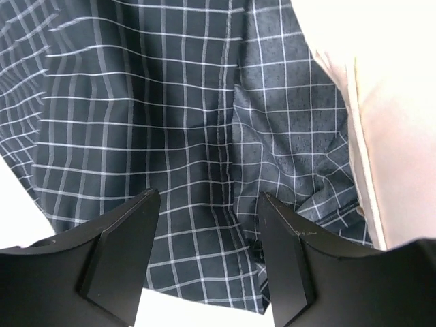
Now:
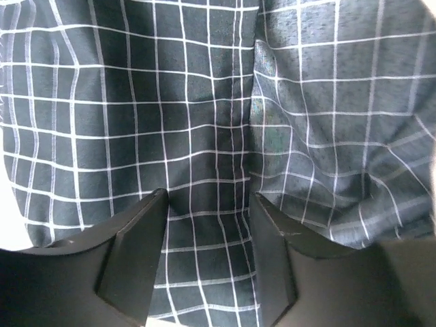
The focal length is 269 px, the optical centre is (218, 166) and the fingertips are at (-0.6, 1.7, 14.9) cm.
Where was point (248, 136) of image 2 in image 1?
[231, 151]
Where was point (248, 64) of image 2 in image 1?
[230, 100]
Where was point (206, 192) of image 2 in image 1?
[201, 189]
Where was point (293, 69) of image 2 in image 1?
[260, 104]
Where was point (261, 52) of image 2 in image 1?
[239, 92]
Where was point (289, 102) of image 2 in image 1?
[259, 125]
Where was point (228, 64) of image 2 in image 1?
[215, 101]
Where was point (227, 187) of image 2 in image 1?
[217, 187]
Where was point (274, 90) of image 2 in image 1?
[248, 117]
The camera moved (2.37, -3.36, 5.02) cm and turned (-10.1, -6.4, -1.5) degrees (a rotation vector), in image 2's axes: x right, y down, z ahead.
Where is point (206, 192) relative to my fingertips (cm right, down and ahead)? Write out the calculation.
Same point in image 1: (201, 189)
Lens distortion: small
Corrected for the turn = (201, 189) rotated by (10.1, 6.4, 1.5) degrees = (231, 141)
Disparity in y = 141 - 192 = -51 px
Pixels from centre = 141 - 166 = -25 px
Depth = (focal length * move down - pixels from centre * move ahead) / disparity = (269 * (-3.36) - (-25) * 5.02) / (-51) = (-903.84 - (-125.5)) / (-51) = -778.34 / (-51) = 15.3 cm
Right of the camera = (x - centre x) * depth / focal length = (206 - 218) * 15.3 / 269 = -0.7 cm
Down from the camera = (y - centre y) * depth / focal length = (192 - 166) * 15.3 / 269 = 1.5 cm
From the fingertips = (right, down, depth) - fingertips = (-0.7, 1.5, 15.3) - (-0.6, 1.7, 14.9) = (-0.1, -0.2, 0.4) cm
Between the fingers? yes
